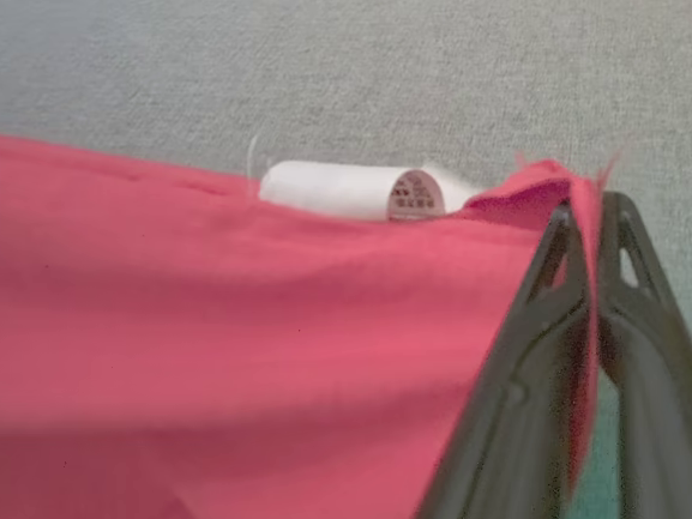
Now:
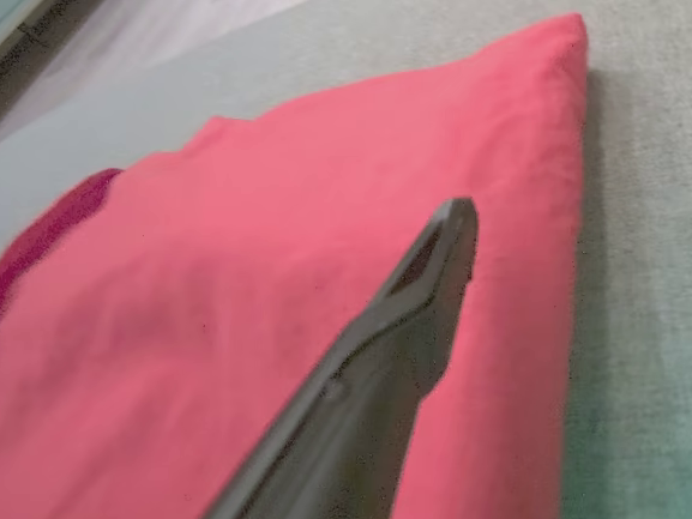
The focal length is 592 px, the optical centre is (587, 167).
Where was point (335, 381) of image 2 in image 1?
on the gripper
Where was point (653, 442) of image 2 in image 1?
out of view
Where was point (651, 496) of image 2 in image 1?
out of view
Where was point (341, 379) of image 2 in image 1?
on the gripper
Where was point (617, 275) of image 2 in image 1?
out of view
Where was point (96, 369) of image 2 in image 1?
out of view
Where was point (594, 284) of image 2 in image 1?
out of view
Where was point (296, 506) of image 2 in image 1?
on the gripper
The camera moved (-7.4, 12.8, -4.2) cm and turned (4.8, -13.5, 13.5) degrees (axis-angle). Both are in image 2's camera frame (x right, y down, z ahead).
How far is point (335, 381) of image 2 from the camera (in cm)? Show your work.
In image 1: it moves with the camera, so can't triangulate
Depth ≈ 6.9 cm
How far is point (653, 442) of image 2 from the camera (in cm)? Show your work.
In image 1: out of view, so can't triangulate
Depth ≈ 12.1 cm
